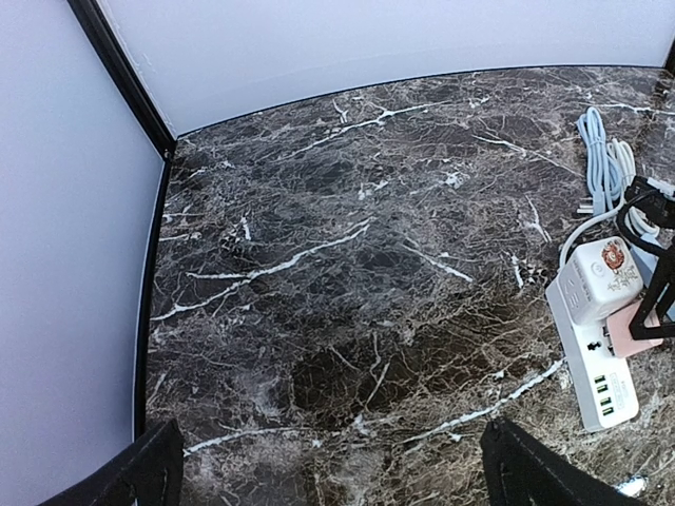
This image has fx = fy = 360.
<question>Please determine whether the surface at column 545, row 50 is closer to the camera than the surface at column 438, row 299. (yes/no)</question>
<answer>No</answer>
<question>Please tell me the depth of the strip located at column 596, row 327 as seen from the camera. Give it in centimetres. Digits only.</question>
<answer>26.7</answer>
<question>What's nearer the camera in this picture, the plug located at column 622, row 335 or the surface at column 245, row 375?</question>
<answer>plug located at column 622, row 335</answer>
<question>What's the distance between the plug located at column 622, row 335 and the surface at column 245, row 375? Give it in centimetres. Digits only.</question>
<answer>36.1</answer>
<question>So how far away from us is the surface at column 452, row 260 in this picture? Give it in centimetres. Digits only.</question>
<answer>37.0</answer>
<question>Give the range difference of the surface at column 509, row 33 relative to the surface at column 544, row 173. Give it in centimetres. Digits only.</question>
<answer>10.1</answer>
